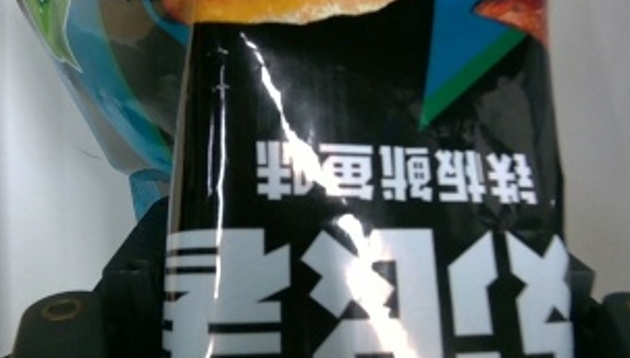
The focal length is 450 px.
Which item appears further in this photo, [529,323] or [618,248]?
[618,248]

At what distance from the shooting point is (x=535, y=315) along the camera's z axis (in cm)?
6.3

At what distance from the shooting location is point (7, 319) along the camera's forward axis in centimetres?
12.6

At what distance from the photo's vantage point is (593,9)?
0.147 metres

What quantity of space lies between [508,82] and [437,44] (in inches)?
0.46

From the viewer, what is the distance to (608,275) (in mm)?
142

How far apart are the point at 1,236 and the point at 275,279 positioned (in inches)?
4.52

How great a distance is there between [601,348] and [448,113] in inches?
1.65

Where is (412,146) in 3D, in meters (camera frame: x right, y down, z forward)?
(0.013, -0.004, 0.063)

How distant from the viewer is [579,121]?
0.151 metres

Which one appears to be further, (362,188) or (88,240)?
(88,240)

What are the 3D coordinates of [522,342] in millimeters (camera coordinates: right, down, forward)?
(28, 22, 62)

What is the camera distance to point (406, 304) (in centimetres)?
5.9

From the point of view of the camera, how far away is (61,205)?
137mm

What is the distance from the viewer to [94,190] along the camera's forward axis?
0.141 meters

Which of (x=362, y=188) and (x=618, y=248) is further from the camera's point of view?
(x=618, y=248)

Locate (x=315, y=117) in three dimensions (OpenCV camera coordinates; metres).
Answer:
(0.000, -0.008, 0.061)

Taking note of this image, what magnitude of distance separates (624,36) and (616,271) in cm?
6.9

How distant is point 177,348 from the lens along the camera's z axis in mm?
57

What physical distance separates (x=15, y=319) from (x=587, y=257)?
0.177 meters
